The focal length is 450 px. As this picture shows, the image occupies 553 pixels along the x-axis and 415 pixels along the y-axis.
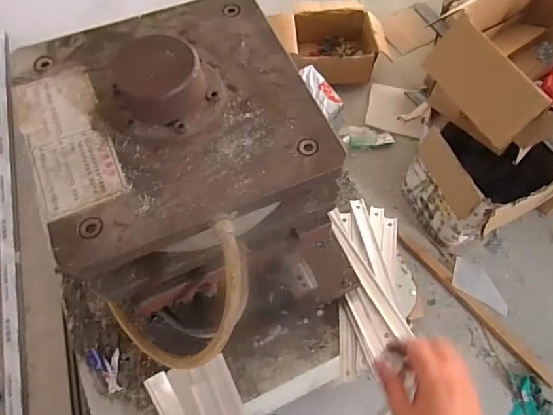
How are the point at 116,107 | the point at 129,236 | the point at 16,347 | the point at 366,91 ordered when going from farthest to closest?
1. the point at 366,91
2. the point at 16,347
3. the point at 116,107
4. the point at 129,236

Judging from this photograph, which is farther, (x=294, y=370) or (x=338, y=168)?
(x=294, y=370)

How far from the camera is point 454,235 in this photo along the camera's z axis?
57.15 inches

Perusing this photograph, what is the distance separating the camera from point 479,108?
3.632ft

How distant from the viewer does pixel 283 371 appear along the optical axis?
1.788ft

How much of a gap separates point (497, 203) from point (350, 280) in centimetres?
87.8

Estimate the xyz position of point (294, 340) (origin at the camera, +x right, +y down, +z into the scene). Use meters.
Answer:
(0.025, 0.165, 0.557)

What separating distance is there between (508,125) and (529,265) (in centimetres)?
70.0

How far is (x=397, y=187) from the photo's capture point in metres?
1.647

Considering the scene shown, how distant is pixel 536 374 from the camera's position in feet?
4.333

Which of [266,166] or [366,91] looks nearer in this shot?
[266,166]

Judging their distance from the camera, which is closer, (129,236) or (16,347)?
(129,236)

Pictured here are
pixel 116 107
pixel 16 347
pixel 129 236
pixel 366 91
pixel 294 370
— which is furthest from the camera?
pixel 366 91

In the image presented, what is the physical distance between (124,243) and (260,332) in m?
0.281

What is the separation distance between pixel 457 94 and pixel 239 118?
95.5 cm

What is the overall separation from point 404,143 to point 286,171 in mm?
1504

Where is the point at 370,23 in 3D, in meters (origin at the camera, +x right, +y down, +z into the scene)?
(0.393, -0.751, 1.844)

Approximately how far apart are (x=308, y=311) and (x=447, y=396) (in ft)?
0.730

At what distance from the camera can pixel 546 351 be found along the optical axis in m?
1.383

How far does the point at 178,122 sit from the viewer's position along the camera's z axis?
0.354 meters

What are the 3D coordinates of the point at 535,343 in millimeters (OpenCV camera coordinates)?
(848, 443, 1391)

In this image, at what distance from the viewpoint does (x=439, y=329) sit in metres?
1.464

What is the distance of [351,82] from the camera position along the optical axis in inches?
70.86
